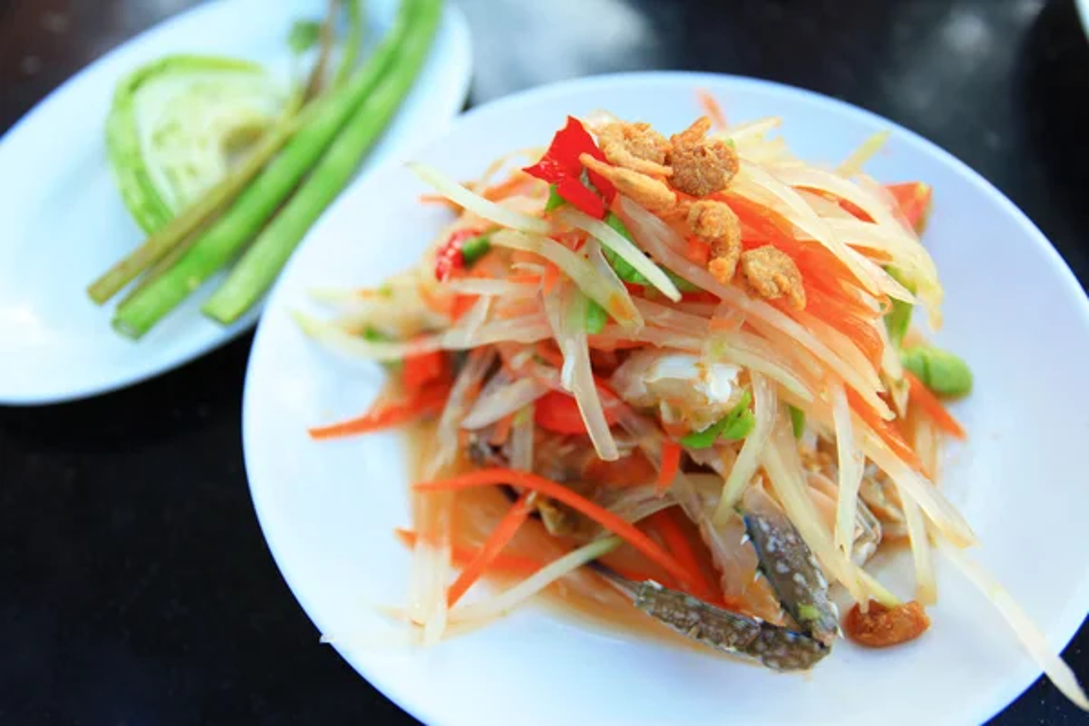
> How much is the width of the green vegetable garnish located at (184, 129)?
2 inches.
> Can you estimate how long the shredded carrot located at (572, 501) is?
3 inches.
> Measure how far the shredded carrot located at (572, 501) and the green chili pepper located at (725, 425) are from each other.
2 inches.
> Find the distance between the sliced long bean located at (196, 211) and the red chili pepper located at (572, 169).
7 inches.
